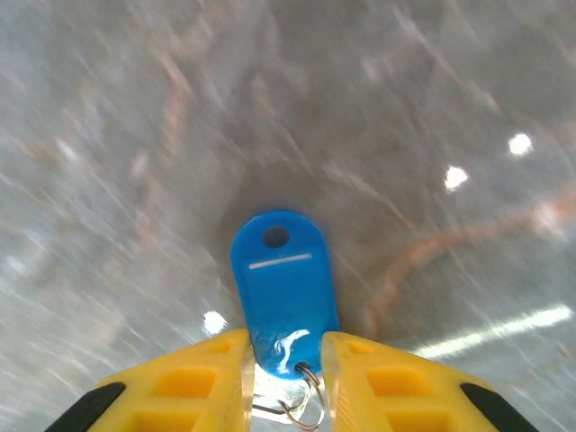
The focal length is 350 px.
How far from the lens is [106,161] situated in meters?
0.080

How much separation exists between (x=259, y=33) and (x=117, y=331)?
9.0 cm

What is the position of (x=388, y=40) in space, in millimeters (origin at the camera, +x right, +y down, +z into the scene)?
(17, -31, 62)

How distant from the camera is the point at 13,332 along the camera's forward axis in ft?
0.362

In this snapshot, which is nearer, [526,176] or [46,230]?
[526,176]

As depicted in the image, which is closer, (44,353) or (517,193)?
(517,193)

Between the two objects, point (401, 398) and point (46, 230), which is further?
point (46, 230)

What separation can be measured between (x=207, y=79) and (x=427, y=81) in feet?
0.137

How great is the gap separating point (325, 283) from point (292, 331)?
0.052 ft

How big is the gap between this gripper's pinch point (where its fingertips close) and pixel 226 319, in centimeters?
1.9

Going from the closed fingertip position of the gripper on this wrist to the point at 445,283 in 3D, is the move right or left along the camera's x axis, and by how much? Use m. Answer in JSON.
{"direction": "right", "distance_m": 0.035}

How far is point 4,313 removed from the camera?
0.107 m

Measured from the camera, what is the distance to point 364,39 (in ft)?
0.204

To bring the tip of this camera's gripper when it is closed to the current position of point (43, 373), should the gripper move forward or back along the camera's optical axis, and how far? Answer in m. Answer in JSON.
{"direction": "forward", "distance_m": 0.023}

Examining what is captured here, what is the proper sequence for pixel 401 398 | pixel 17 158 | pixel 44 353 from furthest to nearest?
pixel 44 353 → pixel 17 158 → pixel 401 398

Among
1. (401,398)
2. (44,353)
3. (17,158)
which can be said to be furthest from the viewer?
(44,353)

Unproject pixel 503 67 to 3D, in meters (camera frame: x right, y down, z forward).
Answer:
(0.037, -0.025, 0.061)

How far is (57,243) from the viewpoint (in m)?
0.092

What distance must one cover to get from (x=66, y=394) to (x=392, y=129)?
13.5 cm

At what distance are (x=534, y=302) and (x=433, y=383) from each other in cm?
3.4

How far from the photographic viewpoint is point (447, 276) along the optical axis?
0.079 metres

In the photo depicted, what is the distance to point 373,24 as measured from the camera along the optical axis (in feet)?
0.201

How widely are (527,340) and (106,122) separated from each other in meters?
0.109

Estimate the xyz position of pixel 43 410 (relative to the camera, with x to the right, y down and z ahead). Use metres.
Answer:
(-0.089, 0.071, 0.126)

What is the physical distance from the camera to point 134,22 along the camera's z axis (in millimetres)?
67

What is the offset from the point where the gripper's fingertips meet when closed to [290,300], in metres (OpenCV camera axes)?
(-0.001, -0.015, -0.011)

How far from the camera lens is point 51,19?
69mm
